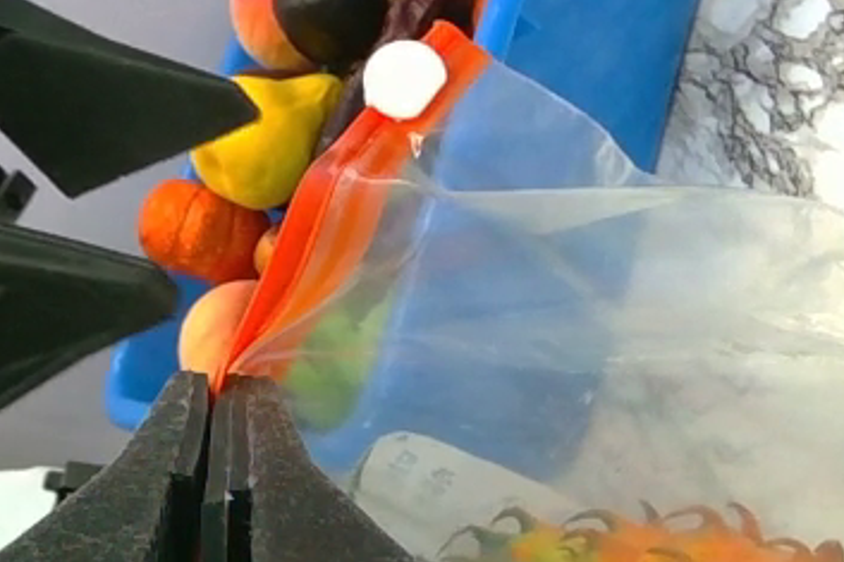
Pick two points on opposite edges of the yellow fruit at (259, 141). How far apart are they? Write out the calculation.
Real size ≈ 7.4 cm
Opposite edges: (228, 199), (294, 77)
Size in the image = √((294 - 228)² + (199 - 77)²) = 139 px
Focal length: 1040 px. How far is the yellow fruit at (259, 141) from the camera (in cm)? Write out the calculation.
Depth = focal length · real size / size in the image = 1040 · 7.4 / 139 = 55.4 cm
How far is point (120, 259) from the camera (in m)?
0.218
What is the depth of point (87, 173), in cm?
29.2
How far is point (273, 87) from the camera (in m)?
0.552
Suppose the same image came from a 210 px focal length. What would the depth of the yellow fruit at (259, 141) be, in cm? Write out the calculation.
Depth = focal length · real size / size in the image = 210 · 7.4 / 139 = 11.2 cm
